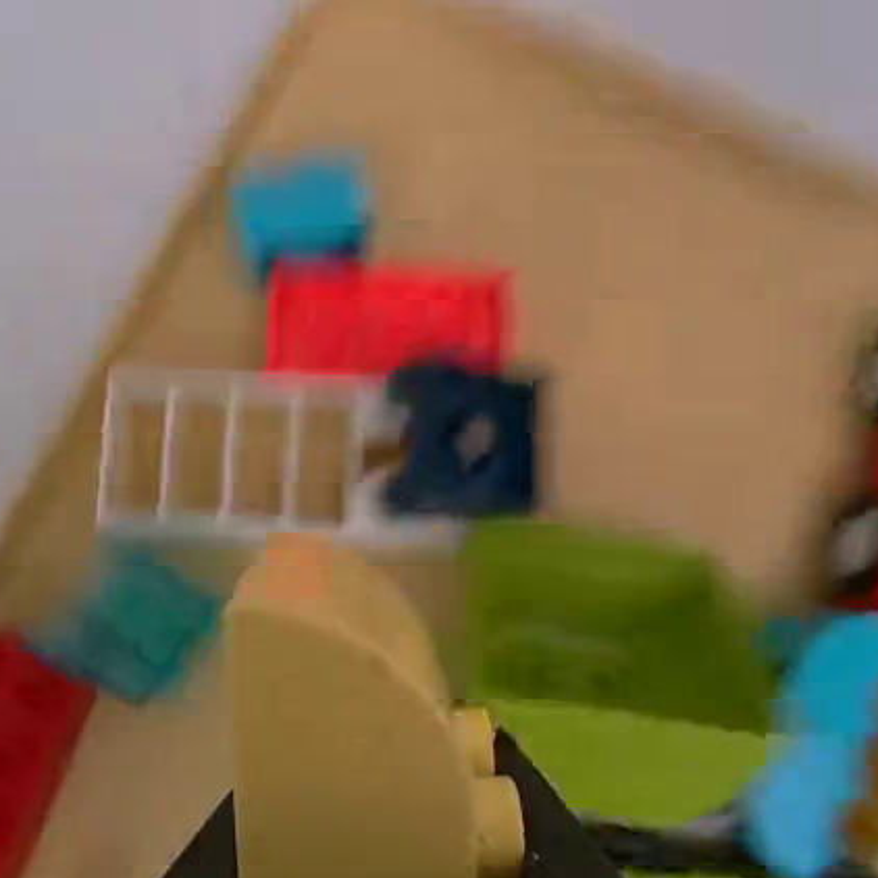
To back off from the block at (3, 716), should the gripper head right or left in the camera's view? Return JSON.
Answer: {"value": "right"}
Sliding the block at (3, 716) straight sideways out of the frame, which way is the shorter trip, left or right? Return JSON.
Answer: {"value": "left"}
